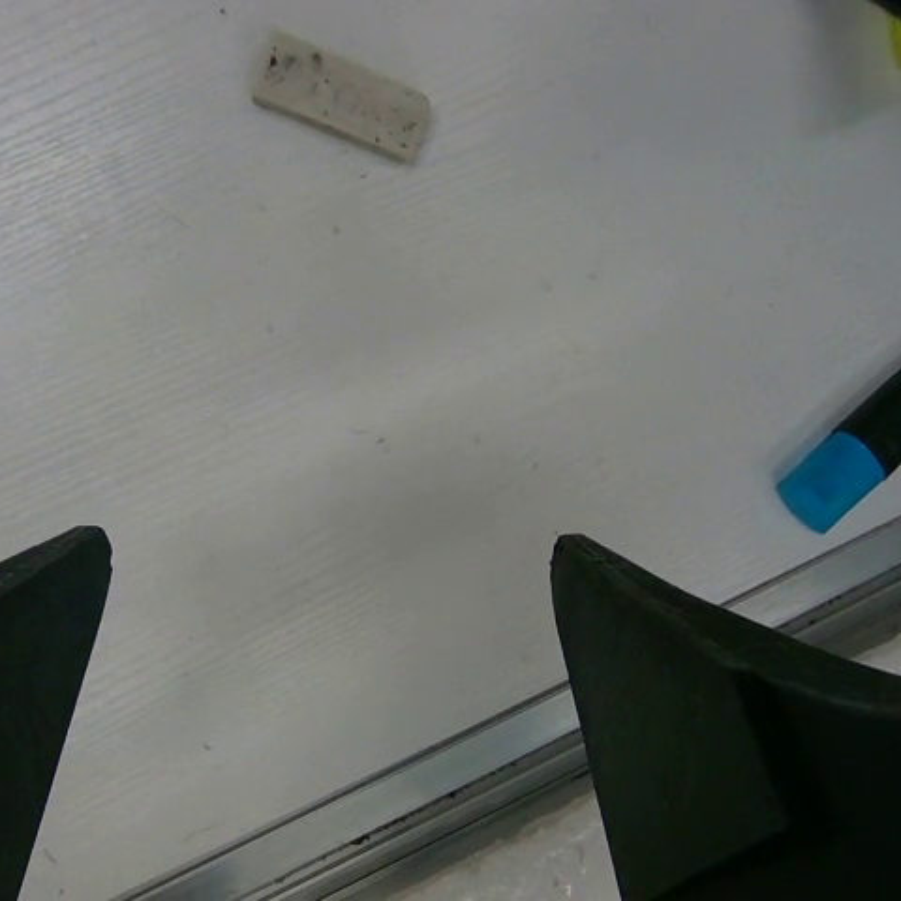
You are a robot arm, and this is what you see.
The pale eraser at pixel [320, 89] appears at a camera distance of 0.227 meters.
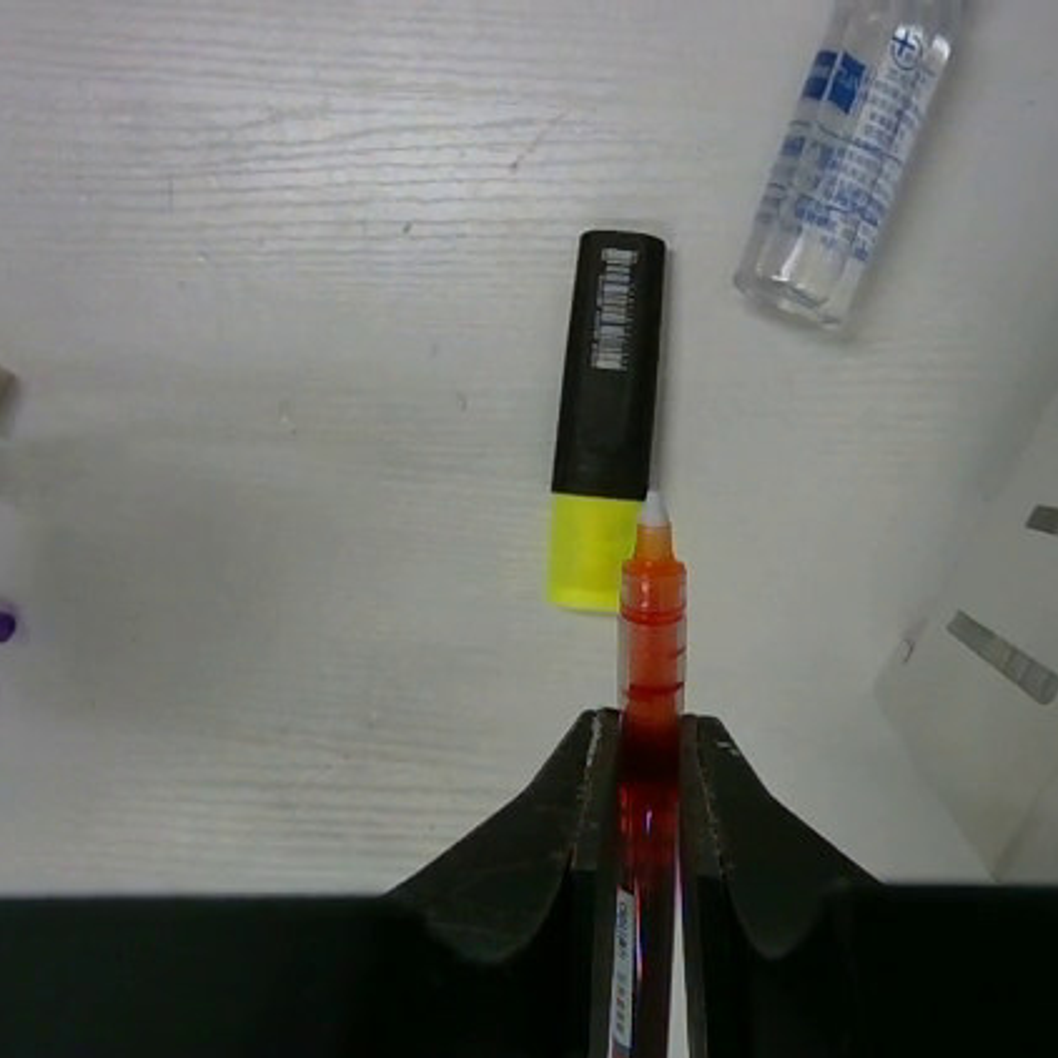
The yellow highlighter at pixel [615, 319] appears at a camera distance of 0.268 meters.
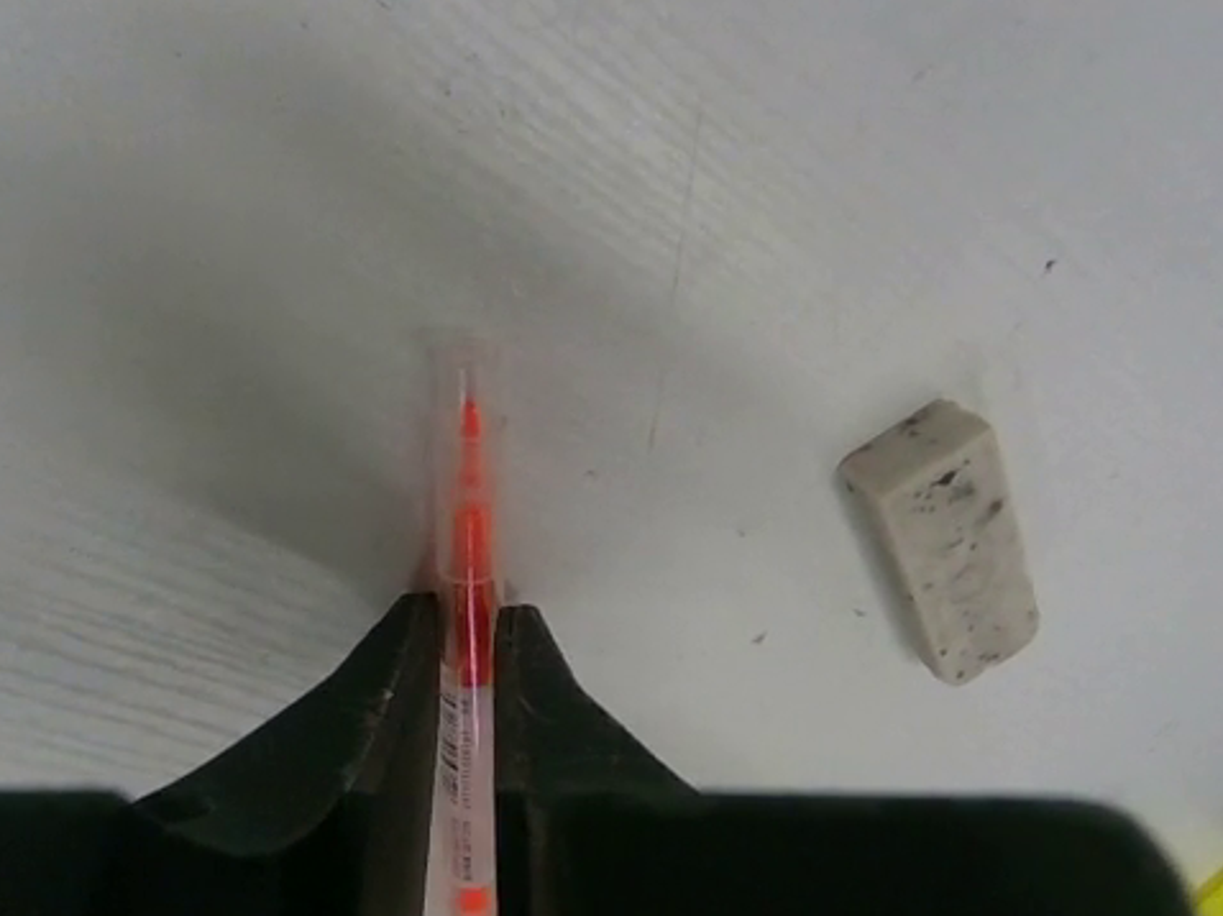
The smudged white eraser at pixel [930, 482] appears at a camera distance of 0.150 meters.
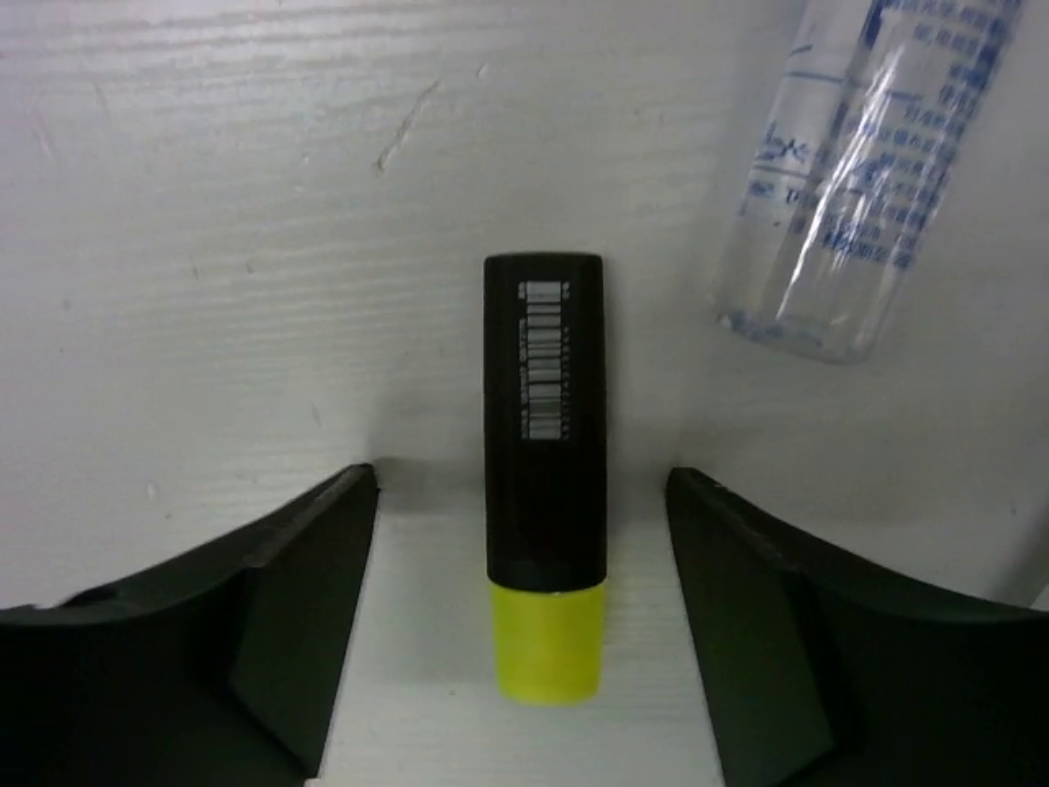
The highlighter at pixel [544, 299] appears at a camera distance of 0.126 meters.
